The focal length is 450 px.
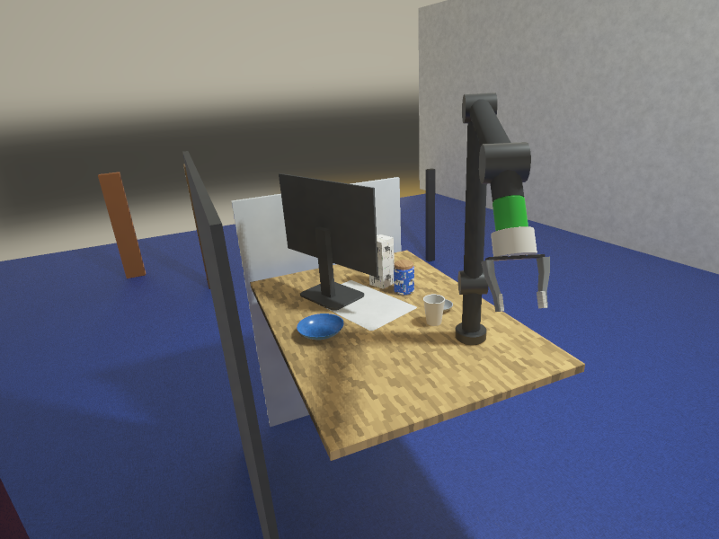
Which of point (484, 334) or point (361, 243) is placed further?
point (361, 243)

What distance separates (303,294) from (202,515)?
1.030 meters

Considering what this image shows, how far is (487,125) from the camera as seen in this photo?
975 millimetres

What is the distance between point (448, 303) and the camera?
64.52 inches

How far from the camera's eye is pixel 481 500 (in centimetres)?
188.1

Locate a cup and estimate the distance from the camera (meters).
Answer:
(433, 309), 1.491 meters

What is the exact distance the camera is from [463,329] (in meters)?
1.420

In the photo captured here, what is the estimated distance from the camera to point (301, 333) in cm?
146.2

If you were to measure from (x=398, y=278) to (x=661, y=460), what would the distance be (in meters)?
1.475

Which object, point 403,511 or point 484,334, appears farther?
point 403,511

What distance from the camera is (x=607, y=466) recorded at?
6.576 ft

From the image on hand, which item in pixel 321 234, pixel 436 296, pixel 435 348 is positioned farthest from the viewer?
pixel 321 234

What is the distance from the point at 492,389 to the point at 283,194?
1072 mm

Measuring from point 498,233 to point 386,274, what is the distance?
1.004 meters

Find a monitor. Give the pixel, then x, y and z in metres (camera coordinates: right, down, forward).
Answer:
[331, 232], at (-0.103, -0.136, 1.657)

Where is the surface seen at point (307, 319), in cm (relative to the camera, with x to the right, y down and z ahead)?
(-17.8, 17.2, 156.1)

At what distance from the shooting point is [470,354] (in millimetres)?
1358

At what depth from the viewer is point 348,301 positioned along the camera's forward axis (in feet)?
5.601

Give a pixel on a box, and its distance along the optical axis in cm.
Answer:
[384, 262], 177.8 cm

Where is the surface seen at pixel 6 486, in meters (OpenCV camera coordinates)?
(-1.629, 1.003, 2.097)

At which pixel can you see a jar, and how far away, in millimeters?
[403,277], 1717 millimeters
